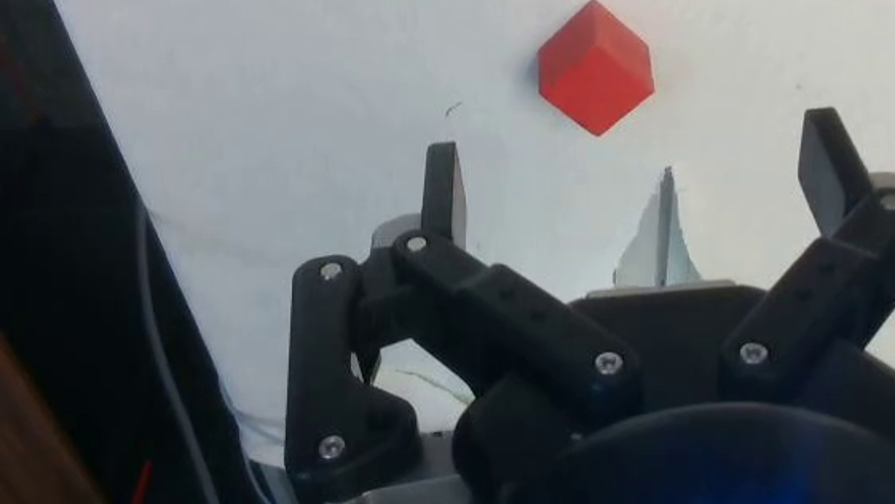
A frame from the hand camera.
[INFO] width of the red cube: 2.7 inches
